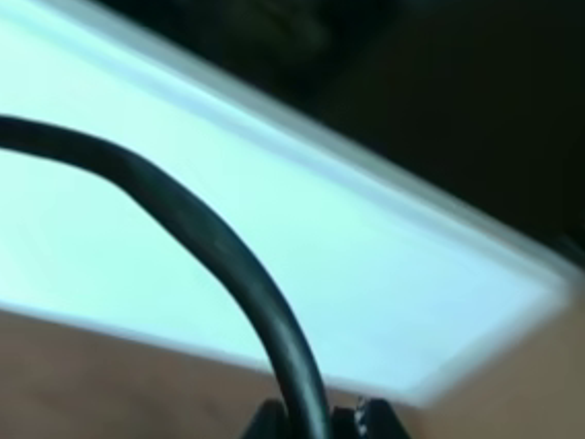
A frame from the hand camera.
Could you estimate how far the surface at (x=542, y=40) is from the camera?
(A) 86.4 cm
(B) 161.2 cm
(C) 46.3 cm
A
Could you estimate how far the surface at (x=163, y=349) is from the camera?
(A) 49.0 cm
(B) 91.9 cm
B
Could you estimate how far the surface at (x=338, y=295) is from the camera?
(A) 188.1 cm
(B) 92.4 cm
(C) 779.5 cm
(D) 383.0 cm
B
